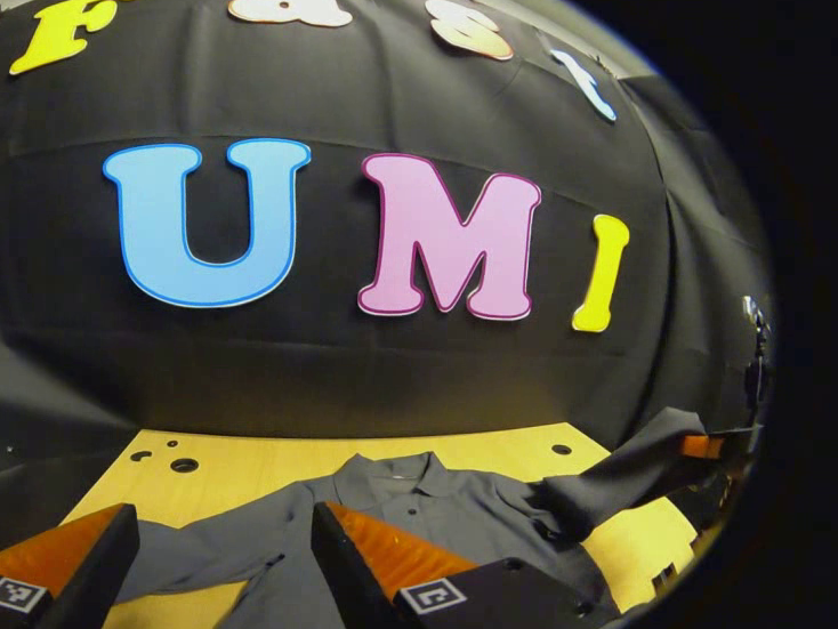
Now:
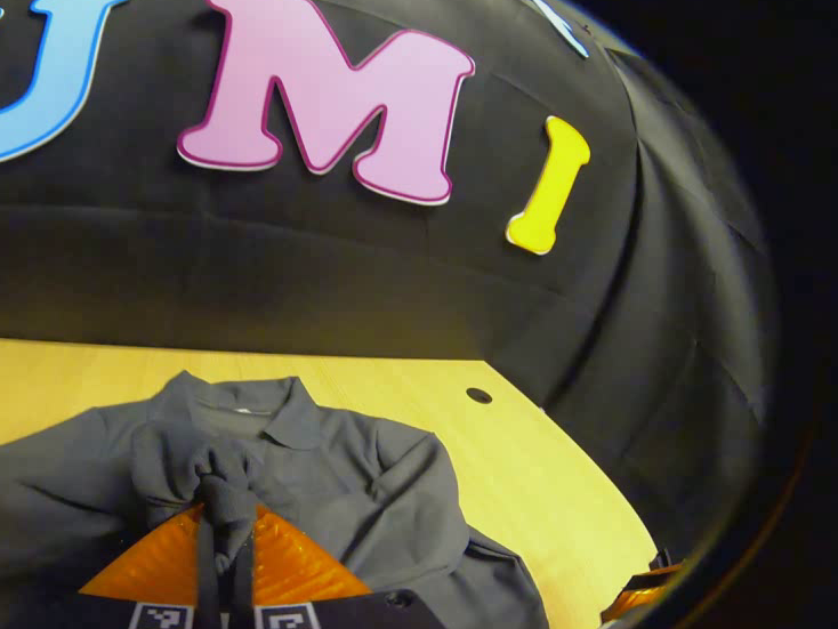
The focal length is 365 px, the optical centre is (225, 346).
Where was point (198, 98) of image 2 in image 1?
[368, 261]
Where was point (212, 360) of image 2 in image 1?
[367, 445]
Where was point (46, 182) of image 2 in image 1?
[262, 322]
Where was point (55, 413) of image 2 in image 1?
[268, 487]
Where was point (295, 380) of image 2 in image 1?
[430, 454]
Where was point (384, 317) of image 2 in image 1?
[489, 402]
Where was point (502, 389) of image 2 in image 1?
[580, 441]
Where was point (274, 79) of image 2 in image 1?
[416, 243]
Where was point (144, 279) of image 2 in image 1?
[328, 389]
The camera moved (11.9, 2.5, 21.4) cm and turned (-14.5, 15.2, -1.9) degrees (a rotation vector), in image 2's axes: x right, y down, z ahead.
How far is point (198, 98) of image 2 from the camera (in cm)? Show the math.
Match in image 1: (368, 261)
Lens distortion: too large to triangulate
Depth by eye ≈ 30.7 cm
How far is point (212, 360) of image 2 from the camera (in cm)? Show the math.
Match in image 1: (367, 445)
Lens distortion: too large to triangulate
Depth by eye ≈ 56.3 cm
